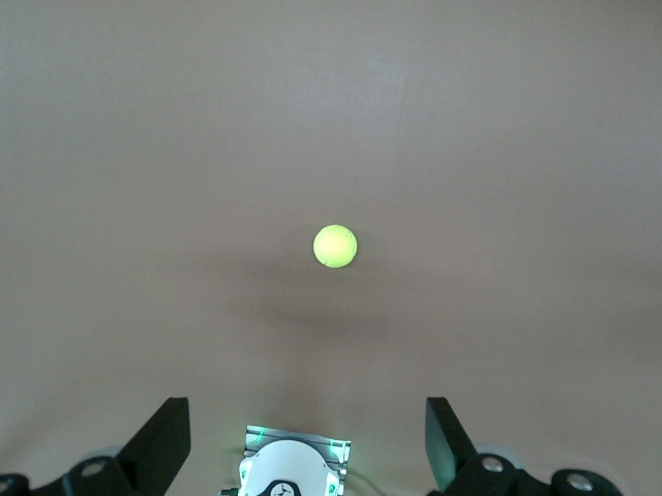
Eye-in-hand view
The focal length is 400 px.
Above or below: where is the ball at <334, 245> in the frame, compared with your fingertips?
The ball at <334, 245> appears above the fingertips in the frame.

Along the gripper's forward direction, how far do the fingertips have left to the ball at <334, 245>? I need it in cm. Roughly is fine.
I'd say 44 cm.

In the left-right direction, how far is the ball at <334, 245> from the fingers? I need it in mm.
I'd say 10 mm right.

